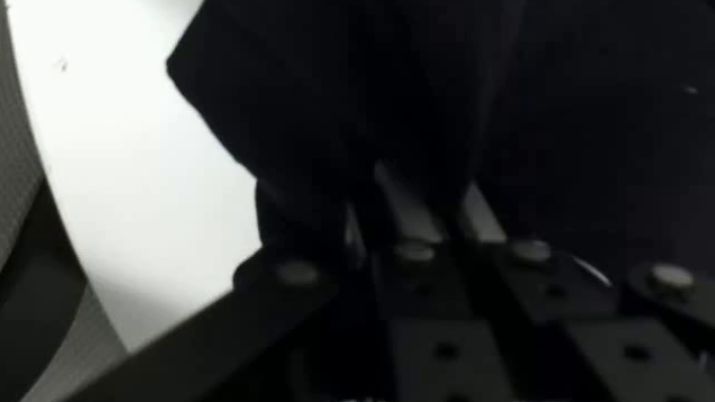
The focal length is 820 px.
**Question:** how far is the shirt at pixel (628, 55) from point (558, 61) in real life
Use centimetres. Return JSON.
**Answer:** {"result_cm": 2.2}

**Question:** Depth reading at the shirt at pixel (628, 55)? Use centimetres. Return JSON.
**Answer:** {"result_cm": 23.2}

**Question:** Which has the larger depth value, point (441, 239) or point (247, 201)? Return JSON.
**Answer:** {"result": "point (247, 201)"}

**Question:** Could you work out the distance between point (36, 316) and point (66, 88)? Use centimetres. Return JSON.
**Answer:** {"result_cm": 10.4}

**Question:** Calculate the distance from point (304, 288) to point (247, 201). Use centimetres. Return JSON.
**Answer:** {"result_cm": 20.8}

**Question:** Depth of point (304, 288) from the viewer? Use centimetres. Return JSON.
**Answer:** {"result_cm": 11.8}

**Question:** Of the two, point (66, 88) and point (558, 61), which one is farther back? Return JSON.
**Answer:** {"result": "point (66, 88)"}

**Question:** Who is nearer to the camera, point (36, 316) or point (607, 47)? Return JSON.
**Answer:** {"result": "point (607, 47)"}

